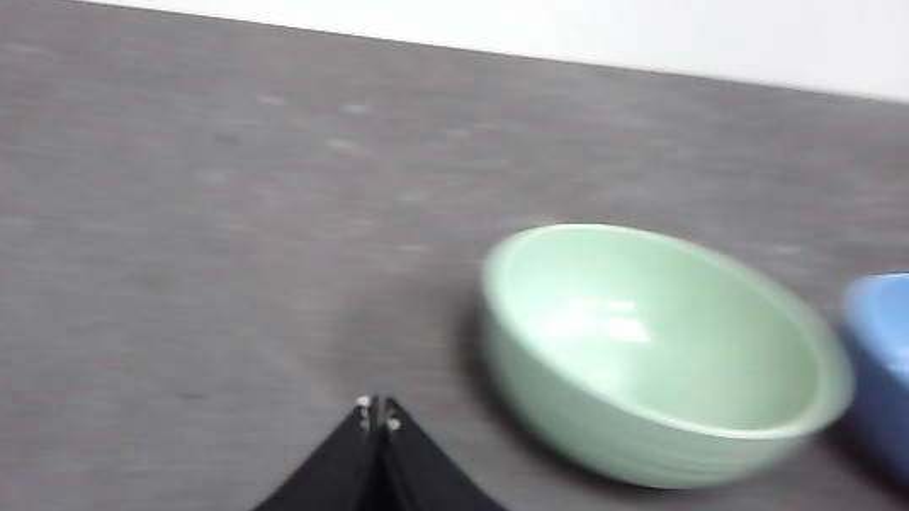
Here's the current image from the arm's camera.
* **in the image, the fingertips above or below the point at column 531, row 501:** above
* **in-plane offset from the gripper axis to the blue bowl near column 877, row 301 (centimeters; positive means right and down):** (+23, +7)
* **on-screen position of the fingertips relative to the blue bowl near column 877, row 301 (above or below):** below
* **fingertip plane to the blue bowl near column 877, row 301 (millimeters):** 220
